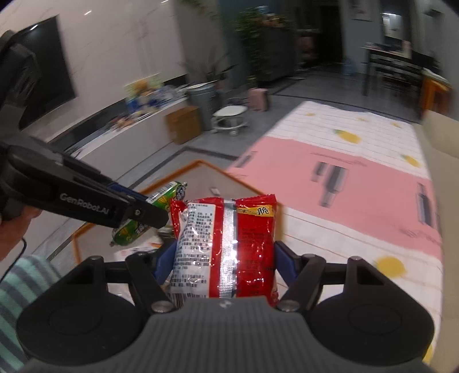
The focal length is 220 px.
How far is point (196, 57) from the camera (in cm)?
202.3
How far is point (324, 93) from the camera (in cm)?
259.9
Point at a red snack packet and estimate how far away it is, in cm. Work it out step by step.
Location: (225, 245)
Opposite edges: (176, 251), (273, 250)
Size in pixels = sqrt((273 - 176)**2 + (251 - 250)**2) = 97 px
Physical size ~ 5.9 cm
Distance from the camera = focal length * physical size / size in pixels = 220 * 5.9 / 97 = 13.4 cm
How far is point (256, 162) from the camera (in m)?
0.62
